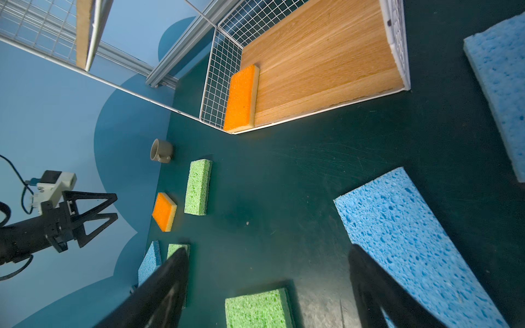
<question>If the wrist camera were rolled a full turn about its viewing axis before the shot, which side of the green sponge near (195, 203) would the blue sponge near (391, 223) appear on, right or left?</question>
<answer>Right.</answer>
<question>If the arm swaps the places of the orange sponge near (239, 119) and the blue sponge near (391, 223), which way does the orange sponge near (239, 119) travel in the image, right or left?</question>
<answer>Right.</answer>
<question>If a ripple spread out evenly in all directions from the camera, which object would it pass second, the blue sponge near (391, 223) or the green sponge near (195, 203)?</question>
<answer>The green sponge.</answer>
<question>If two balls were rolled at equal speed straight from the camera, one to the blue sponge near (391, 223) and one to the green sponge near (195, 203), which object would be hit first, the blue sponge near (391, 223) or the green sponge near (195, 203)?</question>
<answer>The blue sponge.</answer>
